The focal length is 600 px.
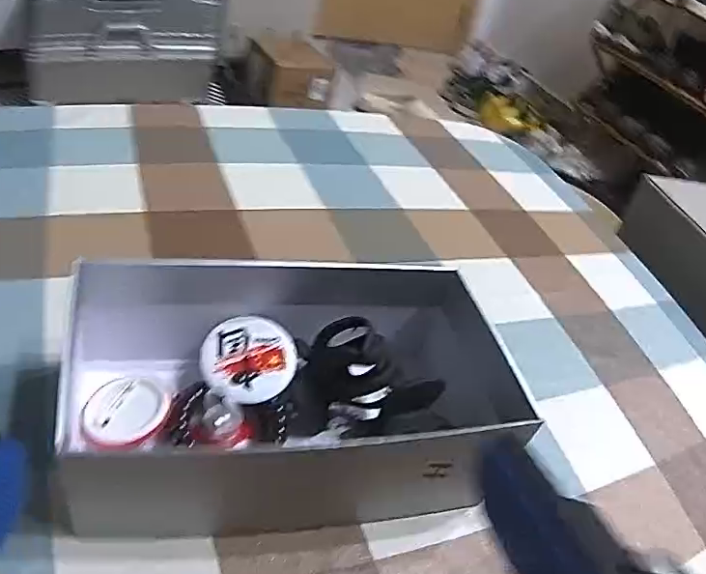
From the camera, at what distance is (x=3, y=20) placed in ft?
4.213

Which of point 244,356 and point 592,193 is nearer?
point 244,356

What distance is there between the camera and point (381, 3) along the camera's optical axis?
2201 mm

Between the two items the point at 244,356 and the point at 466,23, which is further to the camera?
the point at 466,23

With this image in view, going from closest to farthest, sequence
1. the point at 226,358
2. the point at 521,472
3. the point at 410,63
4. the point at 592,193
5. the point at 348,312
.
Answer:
the point at 521,472 → the point at 226,358 → the point at 348,312 → the point at 592,193 → the point at 410,63

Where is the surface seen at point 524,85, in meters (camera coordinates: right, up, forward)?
(0.633, 0.705, 1.983)

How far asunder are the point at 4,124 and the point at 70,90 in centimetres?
98.6

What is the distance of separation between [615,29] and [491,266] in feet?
4.715

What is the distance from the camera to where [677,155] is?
55.89 inches

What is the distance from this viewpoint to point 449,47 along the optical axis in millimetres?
2448

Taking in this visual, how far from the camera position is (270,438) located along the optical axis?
255mm

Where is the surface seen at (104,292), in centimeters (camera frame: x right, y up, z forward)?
(-10.5, -0.2, 23.8)

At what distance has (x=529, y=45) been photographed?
2.181 m

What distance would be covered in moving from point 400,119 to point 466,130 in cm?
7.9

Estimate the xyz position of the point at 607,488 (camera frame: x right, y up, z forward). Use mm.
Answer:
(143, -108, 292)

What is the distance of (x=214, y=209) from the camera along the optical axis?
39.3 cm

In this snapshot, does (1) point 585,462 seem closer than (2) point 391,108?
Yes

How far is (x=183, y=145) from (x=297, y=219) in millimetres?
124

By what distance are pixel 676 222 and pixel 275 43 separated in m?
1.300

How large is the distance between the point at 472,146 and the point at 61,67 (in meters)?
1.086

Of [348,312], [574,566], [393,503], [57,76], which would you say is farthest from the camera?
[57,76]

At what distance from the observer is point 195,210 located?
15.24 inches

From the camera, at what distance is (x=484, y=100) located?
178.5 centimetres
